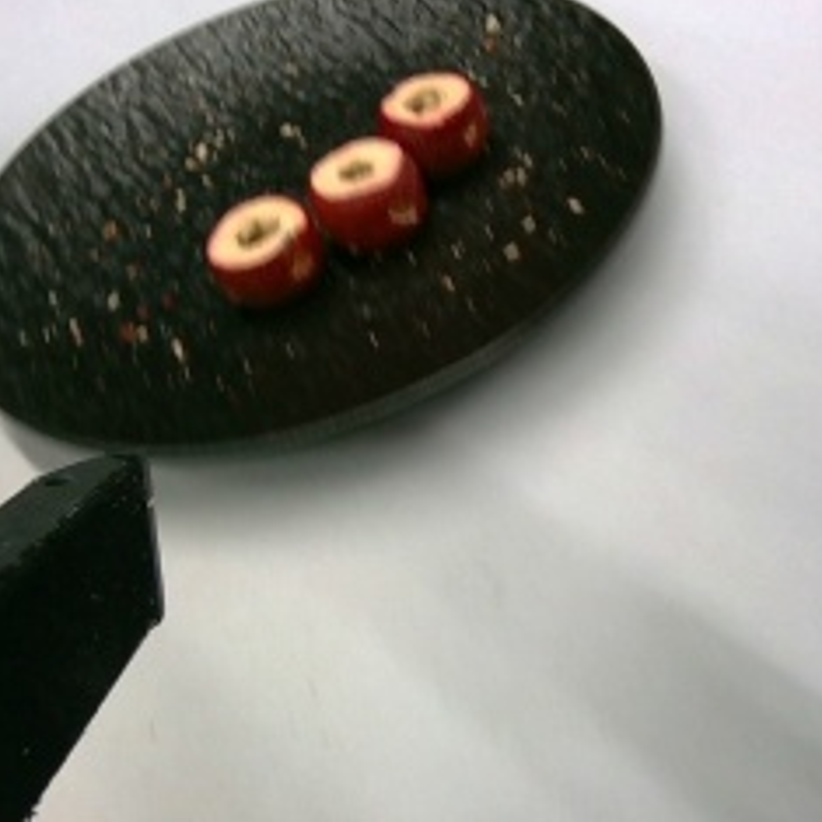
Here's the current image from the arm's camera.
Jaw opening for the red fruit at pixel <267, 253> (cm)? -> Approximately 2.8cm.
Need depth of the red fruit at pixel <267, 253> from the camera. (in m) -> Approximately 0.189m.
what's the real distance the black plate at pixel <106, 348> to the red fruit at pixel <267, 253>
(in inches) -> Approximately 2.1in.
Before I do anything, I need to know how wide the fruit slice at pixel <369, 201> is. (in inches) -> Approximately 1.1in.
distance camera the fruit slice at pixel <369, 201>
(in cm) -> Approximately 19.4cm.
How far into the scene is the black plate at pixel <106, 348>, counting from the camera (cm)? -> Approximately 20.1cm.
